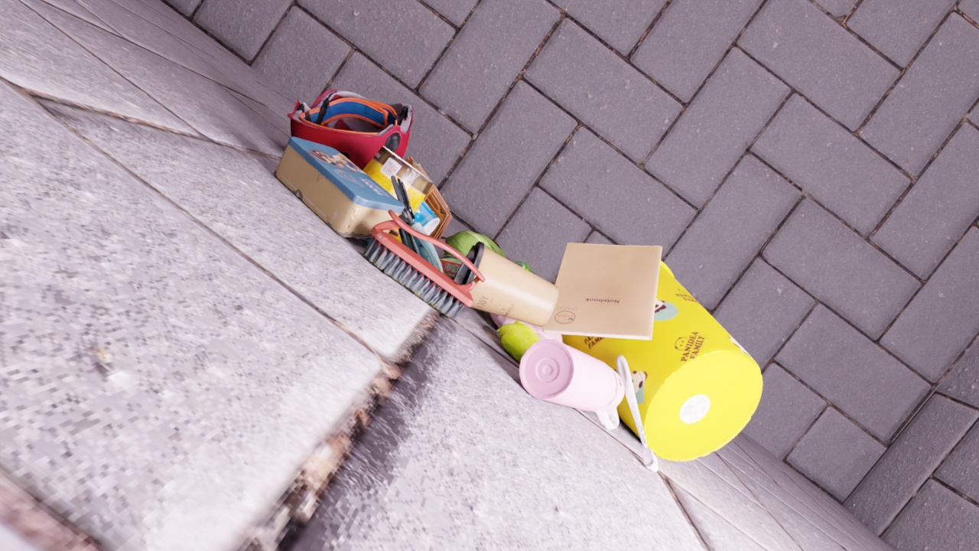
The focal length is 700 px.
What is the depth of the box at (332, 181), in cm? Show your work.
Opposite edges: (289, 138), (388, 220)
Actual size across the line of sight ≈ 16.4 cm
Apparent size = √((388 - 289)² + (220 - 138)²) = 129 px
Distance = focal length × actual size / apparent size = 700 × 16.4 / 129 = 89.0 cm
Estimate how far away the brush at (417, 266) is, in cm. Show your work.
Opposite edges: (370, 231), (473, 301)
Actual size across the line of sight ≈ 14.8 cm
Apparent size = √((473 - 370)² + (301 - 231)²) = 125 px
Distance = focal length × actual size / apparent size = 700 × 14.8 / 125 = 82.9 cm
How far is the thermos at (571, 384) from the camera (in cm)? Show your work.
Opposite edges: (521, 358), (620, 402)
Actual size across the line of sight ≈ 12.8 cm
Apparent size = √((620 - 521)² + (402 - 358)²) = 108 px
Distance = focal length × actual size / apparent size = 700 × 12.8 / 108 = 83.0 cm
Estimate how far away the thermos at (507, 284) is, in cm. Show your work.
Opposite edges: (467, 256), (554, 308)
Actual size across the line of sight ≈ 13.7 cm
Apparent size = √((554 - 467)² + (308 - 256)²) = 101 px
Distance = focal length × actual size / apparent size = 700 × 13.7 / 101 = 95.0 cm
